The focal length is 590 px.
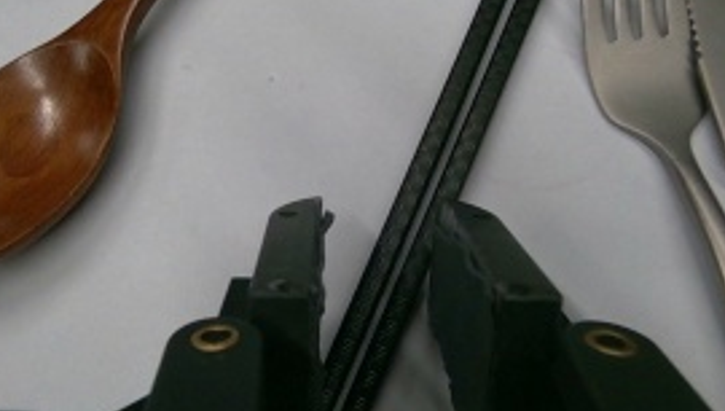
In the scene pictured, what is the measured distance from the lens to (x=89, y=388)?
110mm

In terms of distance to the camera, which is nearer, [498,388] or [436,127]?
[498,388]

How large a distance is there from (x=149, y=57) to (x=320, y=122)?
5.0 centimetres

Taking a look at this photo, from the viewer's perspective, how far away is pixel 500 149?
0.128m

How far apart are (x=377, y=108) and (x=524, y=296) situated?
0.244ft

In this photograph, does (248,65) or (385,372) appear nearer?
(385,372)

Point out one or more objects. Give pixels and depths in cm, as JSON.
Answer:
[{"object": "metal fork", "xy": [640, 55], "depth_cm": 13.6}, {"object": "brown wooden spoon", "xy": [4, 162], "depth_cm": 12.7}]

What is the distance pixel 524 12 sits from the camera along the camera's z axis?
142 millimetres

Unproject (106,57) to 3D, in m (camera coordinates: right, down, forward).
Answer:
(-0.060, -0.034, 0.131)

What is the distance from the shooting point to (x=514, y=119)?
13.1cm

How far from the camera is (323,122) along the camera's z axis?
13.3 cm

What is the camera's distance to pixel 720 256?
114 mm

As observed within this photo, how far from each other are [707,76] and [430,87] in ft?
0.192

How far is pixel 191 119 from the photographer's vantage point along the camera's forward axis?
0.445ft

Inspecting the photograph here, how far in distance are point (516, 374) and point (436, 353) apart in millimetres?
41

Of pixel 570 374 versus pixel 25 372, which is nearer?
pixel 570 374

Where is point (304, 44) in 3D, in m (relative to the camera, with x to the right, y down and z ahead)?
(-0.014, -0.040, 0.144)

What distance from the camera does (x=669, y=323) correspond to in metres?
0.111
